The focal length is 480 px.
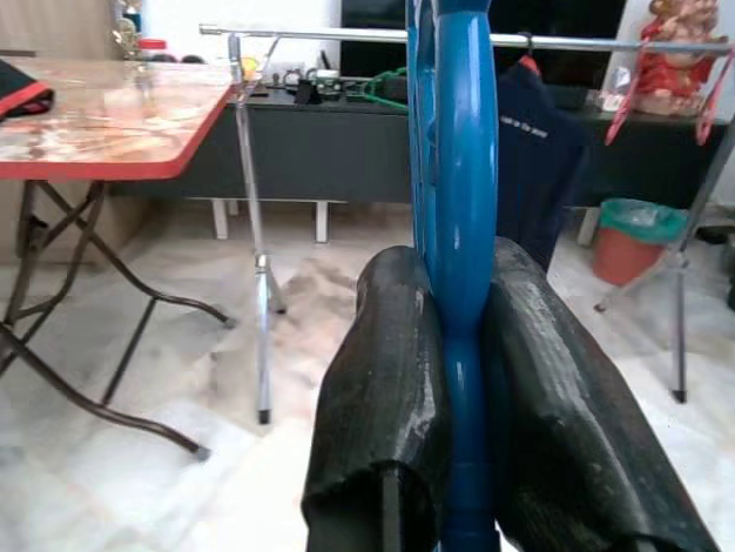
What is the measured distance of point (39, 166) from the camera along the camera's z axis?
1.723ft

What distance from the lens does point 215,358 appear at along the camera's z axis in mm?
1284

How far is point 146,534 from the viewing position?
870 mm

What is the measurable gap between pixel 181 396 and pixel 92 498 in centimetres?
28.8

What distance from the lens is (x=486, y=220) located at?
0.07m

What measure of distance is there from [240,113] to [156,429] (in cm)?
66.2

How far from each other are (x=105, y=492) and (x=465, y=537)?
3.564 ft

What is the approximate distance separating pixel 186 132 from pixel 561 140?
704mm

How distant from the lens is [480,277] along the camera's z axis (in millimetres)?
70

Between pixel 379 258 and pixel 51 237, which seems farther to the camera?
pixel 51 237

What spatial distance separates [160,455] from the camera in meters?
1.01

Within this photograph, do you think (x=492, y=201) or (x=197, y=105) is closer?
(x=492, y=201)

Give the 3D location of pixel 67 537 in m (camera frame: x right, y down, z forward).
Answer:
(-0.541, 0.471, 0.857)

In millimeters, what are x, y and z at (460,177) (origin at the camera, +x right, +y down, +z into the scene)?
(13, -14, 68)

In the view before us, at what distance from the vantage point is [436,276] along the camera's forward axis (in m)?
0.07

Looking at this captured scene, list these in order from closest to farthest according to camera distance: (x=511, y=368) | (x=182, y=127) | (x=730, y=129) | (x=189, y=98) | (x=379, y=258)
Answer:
1. (x=511, y=368)
2. (x=379, y=258)
3. (x=182, y=127)
4. (x=189, y=98)
5. (x=730, y=129)

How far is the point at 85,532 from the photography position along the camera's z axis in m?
0.87

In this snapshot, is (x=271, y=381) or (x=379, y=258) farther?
(x=271, y=381)

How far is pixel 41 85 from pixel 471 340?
2.904ft

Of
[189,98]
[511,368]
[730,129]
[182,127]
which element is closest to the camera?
[511,368]

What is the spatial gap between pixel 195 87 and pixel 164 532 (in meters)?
0.84

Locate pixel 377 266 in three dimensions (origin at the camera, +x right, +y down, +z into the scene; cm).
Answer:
(0.2, -0.2, 8.5)

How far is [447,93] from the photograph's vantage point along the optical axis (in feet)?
0.23
